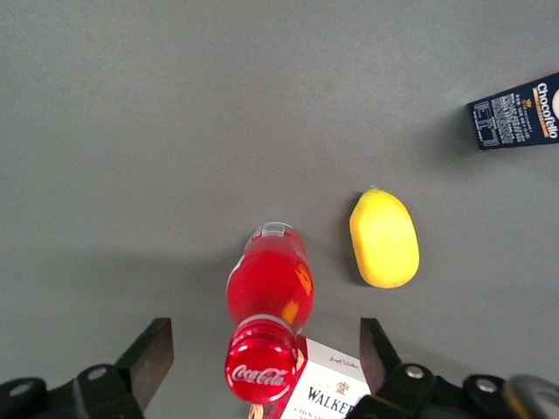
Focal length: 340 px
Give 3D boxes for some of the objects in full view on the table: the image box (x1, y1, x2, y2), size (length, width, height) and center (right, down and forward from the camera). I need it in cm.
red Coca-Cola bottle: [225, 223, 314, 404], [4.6, 3.9, 18.5], [-0.5, 4.0, 21.3] cm
yellow mango: [349, 187, 419, 288], [7.8, 4.7, 4.7], [8.2, 2.2, 28.1] cm

